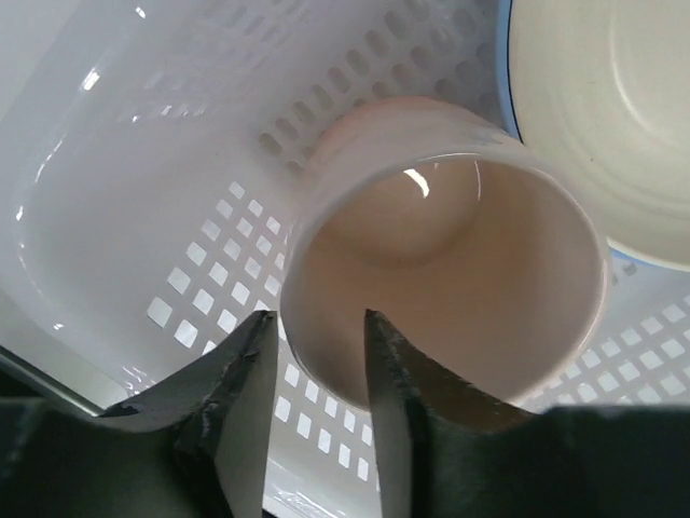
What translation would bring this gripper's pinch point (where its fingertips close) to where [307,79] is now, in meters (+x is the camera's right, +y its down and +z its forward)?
(-0.004, -0.097, 0.049)

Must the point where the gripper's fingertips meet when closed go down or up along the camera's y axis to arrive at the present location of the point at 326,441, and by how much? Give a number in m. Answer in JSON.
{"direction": "down", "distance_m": 0.044}

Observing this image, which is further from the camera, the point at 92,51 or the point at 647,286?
the point at 647,286

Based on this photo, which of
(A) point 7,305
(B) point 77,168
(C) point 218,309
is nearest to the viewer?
(B) point 77,168

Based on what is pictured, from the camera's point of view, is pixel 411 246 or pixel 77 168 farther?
pixel 411 246

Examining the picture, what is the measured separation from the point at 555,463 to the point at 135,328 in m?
0.117

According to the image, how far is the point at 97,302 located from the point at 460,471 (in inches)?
4.11

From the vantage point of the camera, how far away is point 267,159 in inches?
8.29

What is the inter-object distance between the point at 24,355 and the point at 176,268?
179 millimetres

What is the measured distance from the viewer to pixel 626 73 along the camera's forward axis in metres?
0.196

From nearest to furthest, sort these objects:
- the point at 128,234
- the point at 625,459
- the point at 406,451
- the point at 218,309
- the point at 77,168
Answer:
the point at 625,459 < the point at 406,451 < the point at 77,168 < the point at 128,234 < the point at 218,309

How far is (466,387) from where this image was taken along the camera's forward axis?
0.278ft

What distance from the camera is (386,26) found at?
0.622 ft

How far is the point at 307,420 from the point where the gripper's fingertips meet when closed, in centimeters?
3.9

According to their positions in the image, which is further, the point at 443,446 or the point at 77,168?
the point at 77,168

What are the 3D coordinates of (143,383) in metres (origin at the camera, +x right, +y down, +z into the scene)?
(-0.056, 0.034, 0.123)

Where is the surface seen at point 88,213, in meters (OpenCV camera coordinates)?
(-0.065, -0.012, 0.113)

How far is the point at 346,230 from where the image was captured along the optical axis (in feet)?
0.677

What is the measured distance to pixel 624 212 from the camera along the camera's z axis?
19.8 cm

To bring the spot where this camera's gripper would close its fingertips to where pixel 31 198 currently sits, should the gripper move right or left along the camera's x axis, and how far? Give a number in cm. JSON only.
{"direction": "left", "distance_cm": 5.5}

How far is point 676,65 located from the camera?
191mm

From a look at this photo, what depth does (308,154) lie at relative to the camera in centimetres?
20.9

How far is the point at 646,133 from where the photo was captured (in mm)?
198

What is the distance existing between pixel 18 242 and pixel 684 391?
26.0cm

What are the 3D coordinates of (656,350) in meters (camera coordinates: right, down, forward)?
(0.149, 0.044, 0.230)

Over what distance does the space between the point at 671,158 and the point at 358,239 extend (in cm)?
13.3

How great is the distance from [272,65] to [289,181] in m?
0.050
